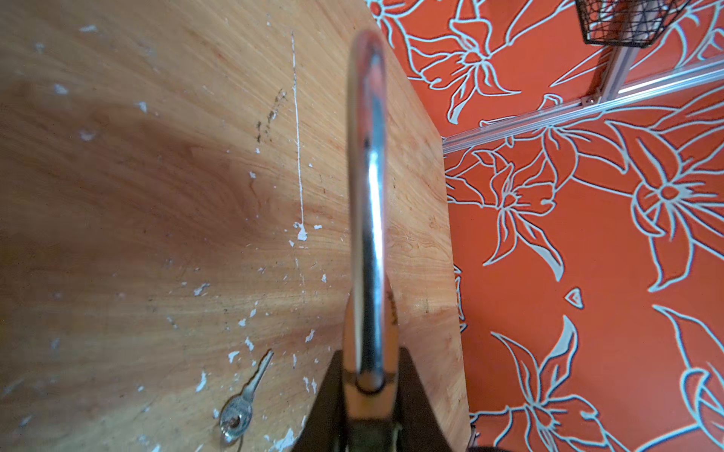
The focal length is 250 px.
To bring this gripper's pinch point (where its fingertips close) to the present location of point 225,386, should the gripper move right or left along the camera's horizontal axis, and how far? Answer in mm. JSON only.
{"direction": "left", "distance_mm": 80}

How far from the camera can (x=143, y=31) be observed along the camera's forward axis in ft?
0.435

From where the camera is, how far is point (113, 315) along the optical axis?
10.8 cm

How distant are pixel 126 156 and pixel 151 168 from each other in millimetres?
10

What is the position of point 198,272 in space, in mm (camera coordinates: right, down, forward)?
(-93, 28, 140)

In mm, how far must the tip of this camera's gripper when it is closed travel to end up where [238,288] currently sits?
103

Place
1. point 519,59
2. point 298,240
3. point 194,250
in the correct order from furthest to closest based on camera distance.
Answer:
point 519,59 → point 298,240 → point 194,250

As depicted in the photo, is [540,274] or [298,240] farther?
[540,274]

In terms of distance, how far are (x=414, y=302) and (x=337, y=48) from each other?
0.345 m

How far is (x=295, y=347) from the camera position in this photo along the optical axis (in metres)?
0.189

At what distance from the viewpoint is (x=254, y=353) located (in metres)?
0.160

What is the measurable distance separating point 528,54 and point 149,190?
66.6 centimetres

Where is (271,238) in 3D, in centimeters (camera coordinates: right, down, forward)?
(-7.0, 1.4, 18.4)

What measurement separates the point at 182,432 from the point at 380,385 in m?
0.127

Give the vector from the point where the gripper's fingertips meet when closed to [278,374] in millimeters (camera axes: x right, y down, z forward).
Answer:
(-60, 50, 79)

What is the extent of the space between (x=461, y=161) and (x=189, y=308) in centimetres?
79.8

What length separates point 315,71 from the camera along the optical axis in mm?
258

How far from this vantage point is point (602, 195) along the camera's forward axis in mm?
604

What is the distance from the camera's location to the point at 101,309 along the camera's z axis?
10.6 cm

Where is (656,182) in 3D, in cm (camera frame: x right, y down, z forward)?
(64.0, -7.2, 56.1)

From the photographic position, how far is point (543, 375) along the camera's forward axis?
59.1cm

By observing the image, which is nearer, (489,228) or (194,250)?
(194,250)

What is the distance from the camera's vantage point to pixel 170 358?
0.123m

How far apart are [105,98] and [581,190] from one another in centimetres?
82.6

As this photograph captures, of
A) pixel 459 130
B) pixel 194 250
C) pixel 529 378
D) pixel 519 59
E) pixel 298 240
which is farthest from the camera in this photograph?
pixel 459 130

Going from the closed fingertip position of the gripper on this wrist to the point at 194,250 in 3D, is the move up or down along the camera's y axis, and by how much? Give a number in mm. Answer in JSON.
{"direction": "up", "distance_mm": 34}

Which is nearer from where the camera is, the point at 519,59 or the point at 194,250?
the point at 194,250
